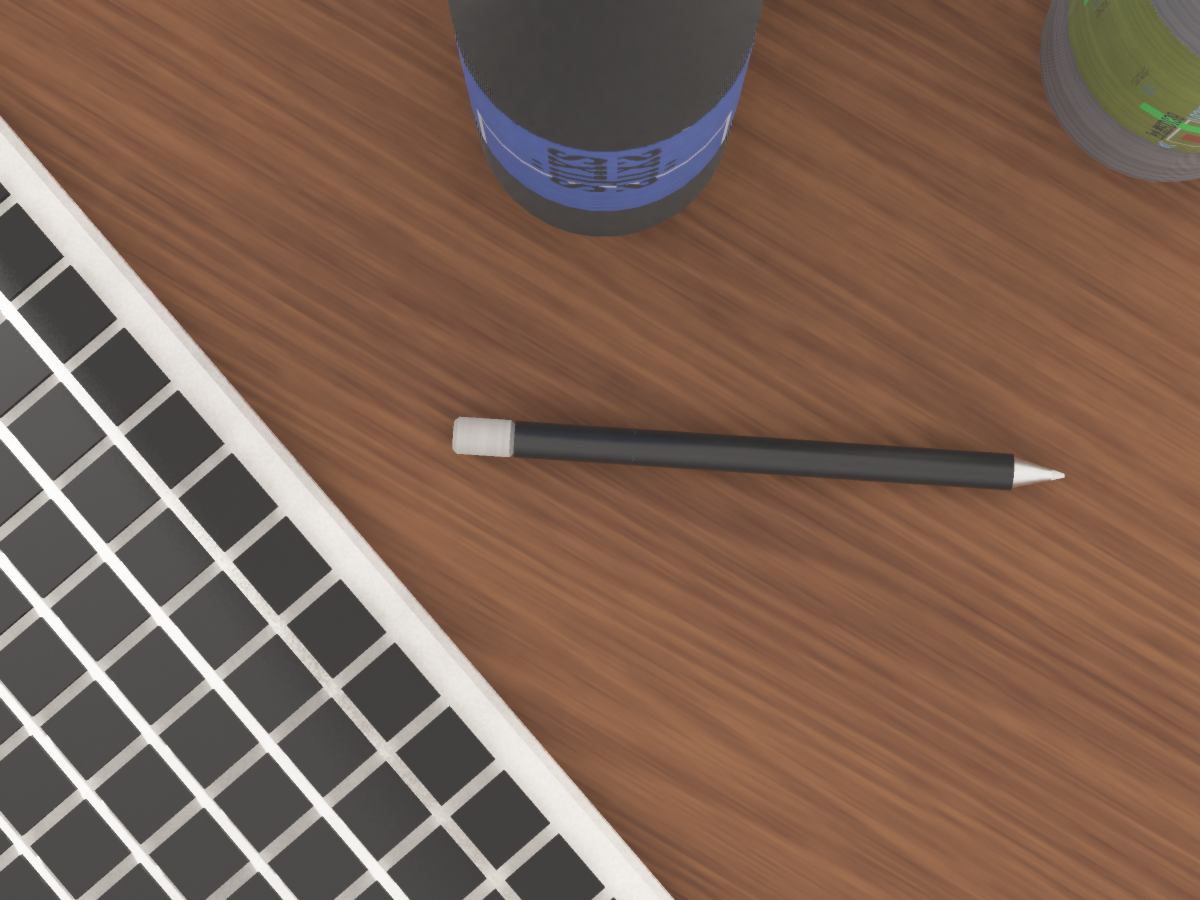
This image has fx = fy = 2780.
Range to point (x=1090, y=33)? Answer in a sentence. I'd say 59.5 centimetres.
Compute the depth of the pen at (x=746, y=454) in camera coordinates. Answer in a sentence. I'd say 64.2 centimetres.
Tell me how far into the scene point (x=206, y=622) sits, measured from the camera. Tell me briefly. Depth: 63.1 centimetres.
